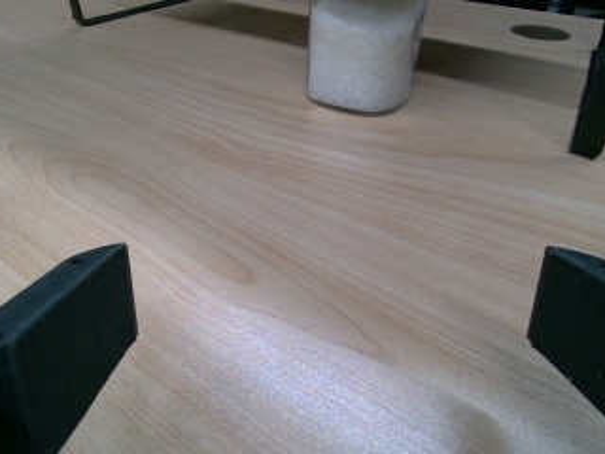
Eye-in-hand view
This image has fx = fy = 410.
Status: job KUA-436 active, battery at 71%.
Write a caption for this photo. A clear container of white grains stands on a wood-grain table, seen between two black gripper fingers.
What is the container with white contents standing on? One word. Table
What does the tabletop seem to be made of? The tabletop seems to be made of light wood or a wood-look laminate.
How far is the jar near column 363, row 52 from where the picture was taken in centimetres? It's 31 cm away.
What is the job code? The job code is KUA-436.
